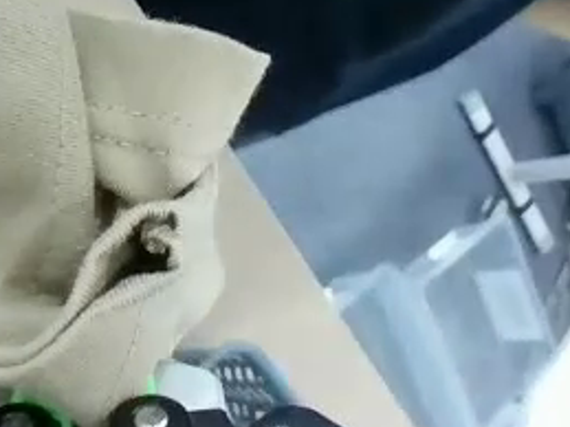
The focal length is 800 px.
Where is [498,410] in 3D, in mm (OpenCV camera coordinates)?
(543, 509, 1964)

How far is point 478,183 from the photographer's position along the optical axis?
204.1 centimetres

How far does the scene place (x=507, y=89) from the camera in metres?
2.149

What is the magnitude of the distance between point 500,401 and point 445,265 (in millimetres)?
483

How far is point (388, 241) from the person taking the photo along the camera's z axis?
1849 mm

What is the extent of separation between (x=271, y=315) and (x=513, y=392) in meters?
1.561

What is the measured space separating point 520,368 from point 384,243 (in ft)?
1.803

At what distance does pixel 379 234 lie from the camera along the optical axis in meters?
1.834

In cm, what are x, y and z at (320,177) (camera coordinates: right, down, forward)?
(7.7, -7.9, 175.3)

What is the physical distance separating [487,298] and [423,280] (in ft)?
0.934

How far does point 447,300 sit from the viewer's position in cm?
181.9

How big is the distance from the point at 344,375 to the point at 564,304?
5.770 feet

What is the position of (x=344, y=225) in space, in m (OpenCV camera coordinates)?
(0.132, 0.028, 1.777)

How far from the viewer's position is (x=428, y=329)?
1632 mm

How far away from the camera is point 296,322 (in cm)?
62.2

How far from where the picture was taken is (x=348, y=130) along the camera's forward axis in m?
1.813

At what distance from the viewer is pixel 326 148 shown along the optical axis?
1.770m
